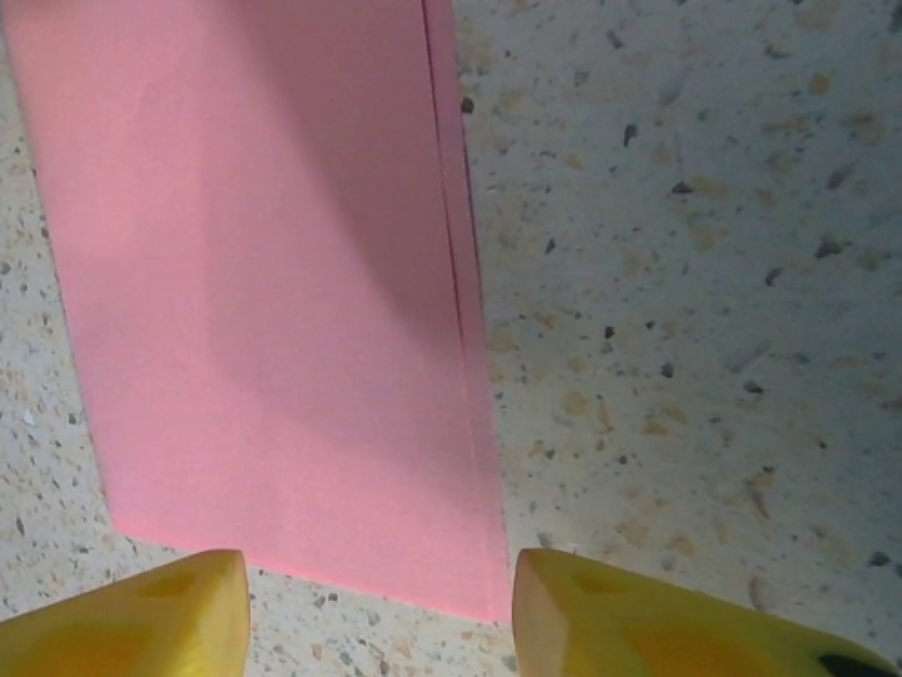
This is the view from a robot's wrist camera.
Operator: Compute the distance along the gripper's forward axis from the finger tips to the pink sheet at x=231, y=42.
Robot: 5.7 centimetres
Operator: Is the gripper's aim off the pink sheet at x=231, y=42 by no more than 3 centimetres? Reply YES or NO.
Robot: NO
